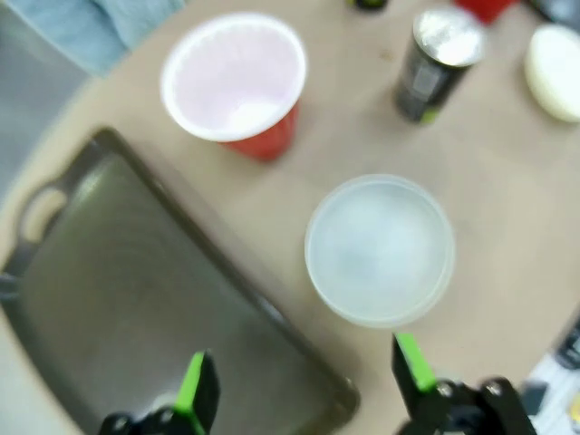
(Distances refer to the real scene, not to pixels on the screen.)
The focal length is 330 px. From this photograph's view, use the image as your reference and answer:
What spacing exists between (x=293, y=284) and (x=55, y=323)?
10.16 inches

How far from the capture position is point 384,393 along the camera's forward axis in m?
0.274

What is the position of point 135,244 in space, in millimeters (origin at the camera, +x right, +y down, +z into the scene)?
(-135, 18, 281)

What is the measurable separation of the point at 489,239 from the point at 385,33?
23.5 cm

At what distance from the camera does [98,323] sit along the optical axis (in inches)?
10.91

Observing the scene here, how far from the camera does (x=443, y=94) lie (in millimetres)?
220

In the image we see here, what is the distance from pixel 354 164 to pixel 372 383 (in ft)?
0.666

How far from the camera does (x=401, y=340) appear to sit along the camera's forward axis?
0.118 metres

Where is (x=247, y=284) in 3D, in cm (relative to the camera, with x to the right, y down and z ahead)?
(-3.0, 5.1, 27.7)

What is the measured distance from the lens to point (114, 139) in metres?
0.292

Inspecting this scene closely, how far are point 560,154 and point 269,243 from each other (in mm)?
333

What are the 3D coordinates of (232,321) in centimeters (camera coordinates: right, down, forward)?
(-4.4, 8.3, 27.4)

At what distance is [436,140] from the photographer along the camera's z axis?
0.279 metres

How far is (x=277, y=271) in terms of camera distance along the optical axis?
0.935 ft

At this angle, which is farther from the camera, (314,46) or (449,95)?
(314,46)

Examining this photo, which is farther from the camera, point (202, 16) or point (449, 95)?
point (202, 16)

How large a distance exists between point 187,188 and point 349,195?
0.145 metres

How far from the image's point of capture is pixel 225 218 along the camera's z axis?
0.288 m

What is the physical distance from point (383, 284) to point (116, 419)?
227mm

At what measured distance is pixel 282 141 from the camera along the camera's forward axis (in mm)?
258
